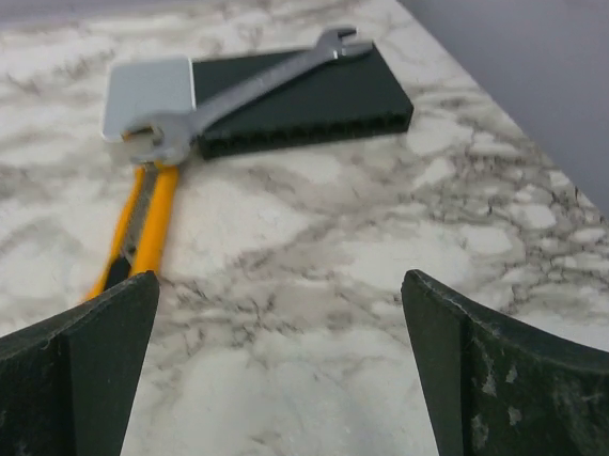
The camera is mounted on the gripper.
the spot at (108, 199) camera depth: 28.3 cm.
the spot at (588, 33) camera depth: 30.9 cm.
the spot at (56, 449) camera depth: 8.7 cm.
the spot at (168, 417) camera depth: 19.8 cm.
